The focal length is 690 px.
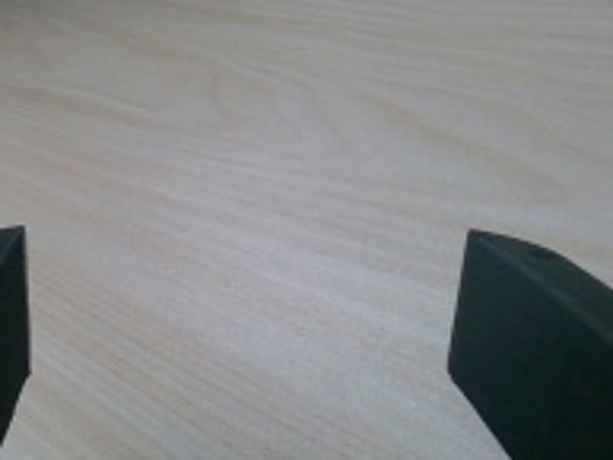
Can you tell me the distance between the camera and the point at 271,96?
22.3 cm

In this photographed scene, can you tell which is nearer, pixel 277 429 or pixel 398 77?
pixel 277 429

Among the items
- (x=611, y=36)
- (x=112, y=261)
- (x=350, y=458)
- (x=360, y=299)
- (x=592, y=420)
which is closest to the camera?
(x=592, y=420)

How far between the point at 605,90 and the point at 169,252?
0.398ft

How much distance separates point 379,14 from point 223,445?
0.529 feet

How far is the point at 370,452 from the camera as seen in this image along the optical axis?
0.453 ft

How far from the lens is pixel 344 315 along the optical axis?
0.528ft

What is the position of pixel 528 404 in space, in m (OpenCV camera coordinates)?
(0.026, 0.021, 0.088)

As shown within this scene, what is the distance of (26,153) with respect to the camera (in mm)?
229

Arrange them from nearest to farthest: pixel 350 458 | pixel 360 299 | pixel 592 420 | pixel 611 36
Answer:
pixel 592 420 < pixel 350 458 < pixel 360 299 < pixel 611 36

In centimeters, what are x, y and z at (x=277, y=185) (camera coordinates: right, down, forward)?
(-0.9, -1.2, 19.4)

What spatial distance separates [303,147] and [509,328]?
0.392 feet

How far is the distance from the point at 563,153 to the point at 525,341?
106 millimetres

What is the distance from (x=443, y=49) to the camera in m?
0.223

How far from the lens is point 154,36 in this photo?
267 mm

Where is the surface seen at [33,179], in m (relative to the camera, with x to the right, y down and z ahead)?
(-0.090, -0.017, 0.218)

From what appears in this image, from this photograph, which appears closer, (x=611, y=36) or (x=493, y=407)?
(x=493, y=407)

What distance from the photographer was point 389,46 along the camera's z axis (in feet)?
0.752

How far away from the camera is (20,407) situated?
15.6cm

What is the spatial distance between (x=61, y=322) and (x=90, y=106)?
0.322 feet

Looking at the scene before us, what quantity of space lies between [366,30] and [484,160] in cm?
7.6

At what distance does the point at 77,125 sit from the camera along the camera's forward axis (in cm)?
23.4

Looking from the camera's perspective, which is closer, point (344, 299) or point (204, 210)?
point (344, 299)
